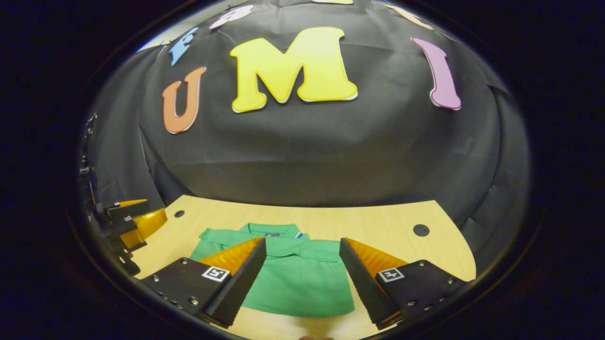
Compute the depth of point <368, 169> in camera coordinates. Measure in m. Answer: around 0.414 metres
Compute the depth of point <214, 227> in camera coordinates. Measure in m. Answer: around 0.416 metres
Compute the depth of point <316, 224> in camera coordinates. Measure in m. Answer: around 0.427 metres
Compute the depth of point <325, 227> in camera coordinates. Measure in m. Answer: around 0.410 metres
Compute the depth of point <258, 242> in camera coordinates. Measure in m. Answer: around 0.131 metres
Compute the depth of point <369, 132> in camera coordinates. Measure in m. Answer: around 0.362 metres
